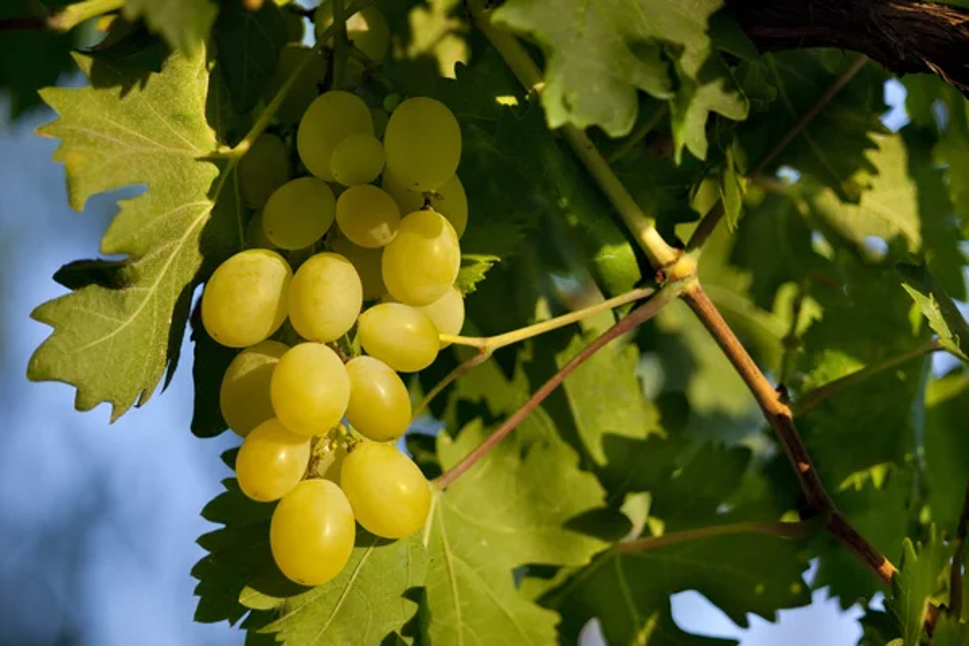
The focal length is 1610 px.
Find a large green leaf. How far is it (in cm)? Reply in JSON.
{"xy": [141, 231], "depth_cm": 33.1}
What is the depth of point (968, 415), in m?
0.484
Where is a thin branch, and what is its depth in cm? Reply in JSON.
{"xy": [785, 432], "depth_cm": 40.1}
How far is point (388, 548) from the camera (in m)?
0.359
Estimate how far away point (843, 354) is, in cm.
46.4
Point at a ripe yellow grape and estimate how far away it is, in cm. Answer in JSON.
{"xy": [312, 532], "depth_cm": 33.0}
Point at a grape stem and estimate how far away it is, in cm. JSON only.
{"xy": [520, 336], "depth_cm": 38.1}
